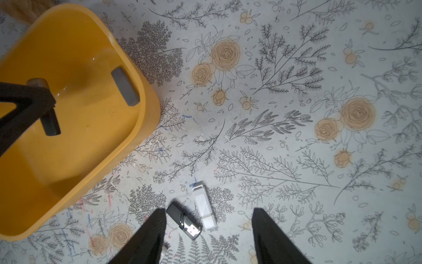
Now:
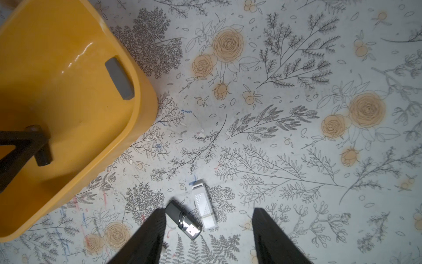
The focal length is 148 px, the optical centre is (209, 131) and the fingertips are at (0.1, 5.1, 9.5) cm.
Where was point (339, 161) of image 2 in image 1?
[333, 163]
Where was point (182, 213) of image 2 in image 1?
[183, 213]
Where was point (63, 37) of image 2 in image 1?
[73, 48]
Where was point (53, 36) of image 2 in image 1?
[64, 48]
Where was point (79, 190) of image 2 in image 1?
[85, 192]
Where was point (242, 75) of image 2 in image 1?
[239, 82]
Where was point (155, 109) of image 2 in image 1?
[158, 114]
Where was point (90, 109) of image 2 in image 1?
[96, 114]
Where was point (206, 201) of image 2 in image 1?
[205, 202]
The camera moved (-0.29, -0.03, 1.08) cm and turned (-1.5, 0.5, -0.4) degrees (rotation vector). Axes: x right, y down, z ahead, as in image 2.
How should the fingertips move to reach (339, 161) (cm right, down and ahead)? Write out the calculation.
Same point in image 1: (333, 163)
Lens distortion: small
Corrected for the turn = (333, 163) rotated by (1.5, -0.5, 0.4) degrees = (330, 160)
Parallax in x = 330 − 339 = -9 px, too small to triangulate
Depth by eye ≈ 18.0 cm
Right of the camera ≈ 15.9 cm
Down from the camera ≈ 3.4 cm
Offset = (right, down, depth) − fingertips = (15.9, 3.4, 18.0) − (0.1, 5.1, 9.5) = (15.8, -1.7, 8.5) cm
Would the fingertips close on that exact spot? no
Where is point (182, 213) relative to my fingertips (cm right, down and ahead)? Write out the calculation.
Same point in image 1: (183, 213)
Lens distortion: small
Corrected for the turn = (183, 213) rotated by (1.5, -0.5, 0.4) degrees = (181, 208)
Parallax in y = 208 − 213 = -5 px, too small to triangulate
Depth by eye ≈ 19.4 cm
Right of the camera ≈ -3.5 cm
Down from the camera ≈ 9.9 cm
Offset = (right, down, depth) − fingertips = (-3.5, 9.9, 19.4) − (0.1, 5.1, 9.5) = (-3.6, 4.8, 9.9) cm
Would the fingertips close on that exact spot? no
